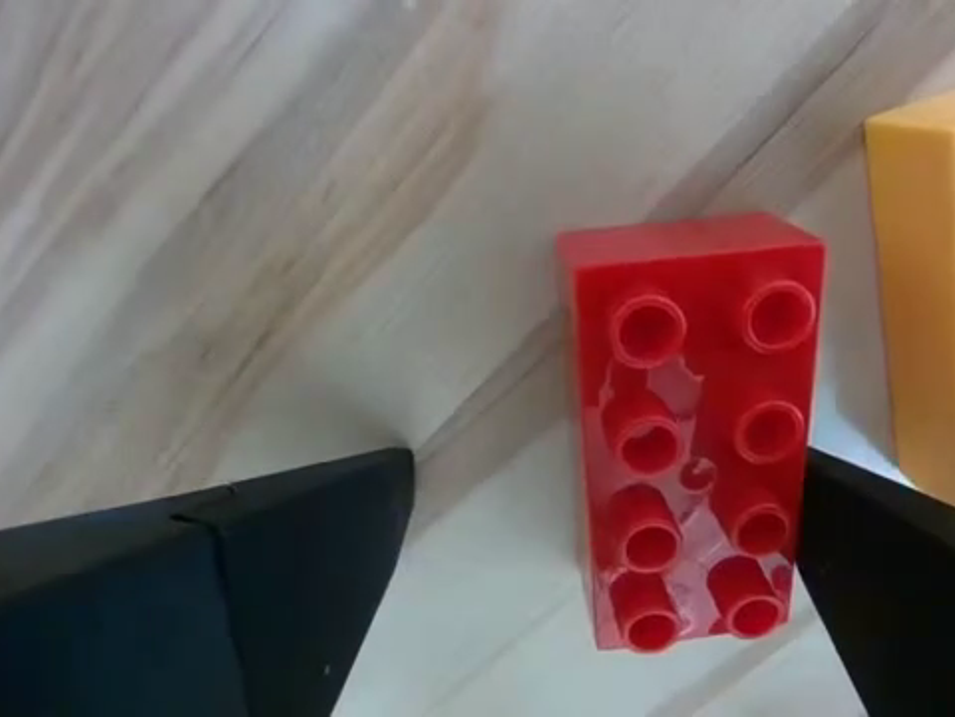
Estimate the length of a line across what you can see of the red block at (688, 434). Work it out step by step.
Actual size ≈ 3.1 cm
Edge pixels: (582, 444), (807, 423)
Size in pixels = √((807 − 582)² + (444 − 423)²) = 226 px
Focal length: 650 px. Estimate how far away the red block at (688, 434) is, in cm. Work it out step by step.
Distance from the camera = focal length × actual size ÷ size in pixels = 650 × 3.1 ÷ 226 = 8.9 cm
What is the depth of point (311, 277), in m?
0.104
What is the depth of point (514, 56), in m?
0.092
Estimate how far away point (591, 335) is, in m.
0.084
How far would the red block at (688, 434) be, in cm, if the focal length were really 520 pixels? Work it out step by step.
Distance from the camera = focal length × actual size ÷ size in pixels = 520 × 3.1 ÷ 226 = 7.1 cm
